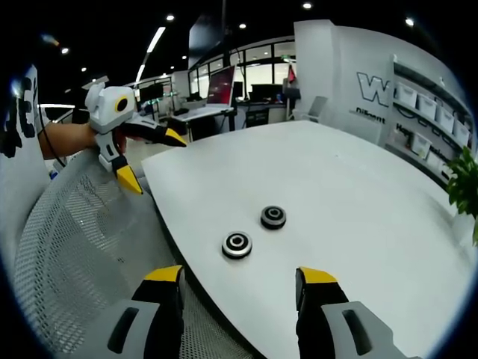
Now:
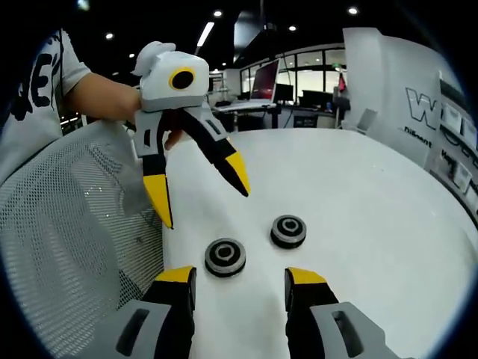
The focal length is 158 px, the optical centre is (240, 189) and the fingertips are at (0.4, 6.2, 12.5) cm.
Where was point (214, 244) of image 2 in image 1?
[229, 235]
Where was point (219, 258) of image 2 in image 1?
[235, 245]
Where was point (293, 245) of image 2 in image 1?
[278, 226]
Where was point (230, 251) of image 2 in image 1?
[240, 240]
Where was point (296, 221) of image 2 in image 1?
[278, 209]
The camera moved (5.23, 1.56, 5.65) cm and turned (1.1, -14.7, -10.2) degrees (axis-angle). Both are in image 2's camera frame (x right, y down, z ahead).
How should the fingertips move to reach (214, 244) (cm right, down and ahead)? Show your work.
Match in image 1: (229, 235)
Lens distortion: small
With the camera's turn undone = (229, 235) rotated by (-1.1, 14.7, 10.2) degrees = (261, 240)
Disparity in x = 261 − 214 = 47 px
Pixels from centre = 261 − 240 = 21 px
Depth = (focal length × move right − pixels from centre × move ahead) ÷ disparity = (158 × 5.23 − 21 × 5.65) ÷ 47 = (826.34 − 118.65) ÷ 47 = 707.69 ÷ 47 = 15.1 cm
Right of the camera ≈ -2.6 cm
Down from the camera ≈ 5.5 cm
Offset = (right, down, depth) − fingertips = (-2.6, 5.5, 15.1) − (0.4, 6.2, 12.5) = (-3.0, -0.7, 2.6) cm
Between the fingers? no
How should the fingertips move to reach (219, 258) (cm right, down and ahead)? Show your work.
Match in image 1: (235, 245)
Lens distortion: small
With the camera's turn undone = (235, 245) rotated by (-1.1, 14.7, 10.2) degrees = (266, 251)
Disparity in x = 266 − 219 = 47 px
Pixels from centre = 266 − 240 = 26 px
Depth = (focal length × move right − pixels from centre × move ahead) ÷ disparity = (158 × 5.23 − 26 × 5.65) ÷ 47 = (826.34 − 146.9) ÷ 47 = 679.44 ÷ 47 = 14.5 cm
Right of the camera ≈ -2.0 cm
Down from the camera ≈ 6.7 cm
Offset = (right, down, depth) − fingertips = (-2.0, 6.7, 14.5) − (0.4, 6.2, 12.5) = (-2.4, 0.5, 2.0) cm
Between the fingers? no
